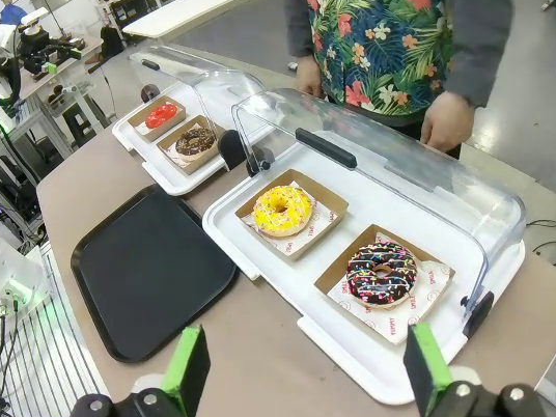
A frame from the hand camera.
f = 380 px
**What's the range from the camera to the point at (259, 342), in cm? Just the number.**
49.7

**please estimate depth for the point at (454, 271)
(Unit: cm) Just the number.**
43.2

**Which object lies further away from the lens, the point at (142, 410) or the point at (234, 398)?**
point at (234, 398)

**Guess how far the point at (324, 281) is from the lens. (Unit: cm) Just the number.**
48.5

**i need the depth for the point at (276, 259)
(Unit: cm) Just the number.**
54.6

**Compute the norm of the vector from the point at (454, 271) to the point at (344, 265). (Unit: cm) Just the number.**
14.5

**What is the distance between the camera and the point at (344, 265), in cm? Just the number.**
49.2

